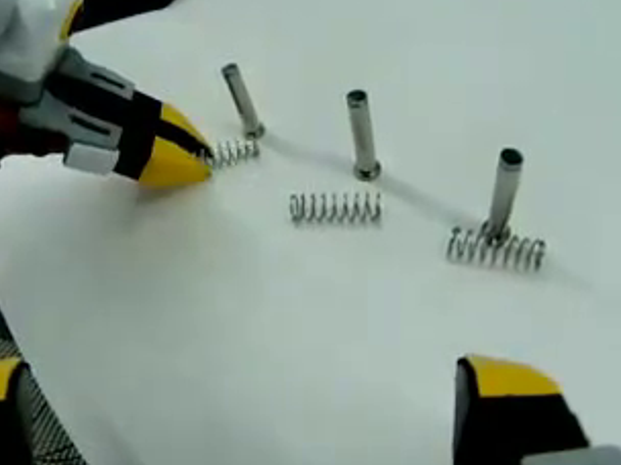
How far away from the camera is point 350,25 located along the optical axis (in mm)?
371

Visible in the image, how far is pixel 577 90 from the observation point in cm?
26.4

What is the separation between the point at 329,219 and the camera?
24.7 centimetres

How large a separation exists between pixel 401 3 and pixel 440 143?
0.21 meters

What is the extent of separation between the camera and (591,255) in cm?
19.5

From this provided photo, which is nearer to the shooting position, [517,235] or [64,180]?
[517,235]

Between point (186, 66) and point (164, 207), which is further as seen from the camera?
point (186, 66)

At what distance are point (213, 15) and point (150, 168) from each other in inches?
11.72

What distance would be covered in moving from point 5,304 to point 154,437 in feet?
0.53

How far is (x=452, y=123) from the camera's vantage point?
0.888ft

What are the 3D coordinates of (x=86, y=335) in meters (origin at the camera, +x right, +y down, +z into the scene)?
(-0.129, 0.066, 0.226)

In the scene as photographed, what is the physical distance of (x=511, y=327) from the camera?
0.19 m

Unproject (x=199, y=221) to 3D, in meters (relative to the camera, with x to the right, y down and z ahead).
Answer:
(-0.070, -0.006, 0.265)

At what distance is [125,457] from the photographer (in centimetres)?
18.0

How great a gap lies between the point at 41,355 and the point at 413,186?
0.25m

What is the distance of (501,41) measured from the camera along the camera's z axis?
12.33 inches

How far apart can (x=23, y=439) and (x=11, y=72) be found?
0.18 metres

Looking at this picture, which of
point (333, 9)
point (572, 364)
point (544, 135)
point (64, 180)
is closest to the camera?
point (572, 364)

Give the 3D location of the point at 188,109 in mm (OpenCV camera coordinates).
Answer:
(-102, -104, 341)

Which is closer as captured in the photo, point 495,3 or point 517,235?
point 517,235

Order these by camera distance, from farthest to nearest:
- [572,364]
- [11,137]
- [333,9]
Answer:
[333,9] → [11,137] → [572,364]

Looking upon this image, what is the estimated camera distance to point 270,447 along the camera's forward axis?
0.18m

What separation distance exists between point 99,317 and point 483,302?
8.36 inches
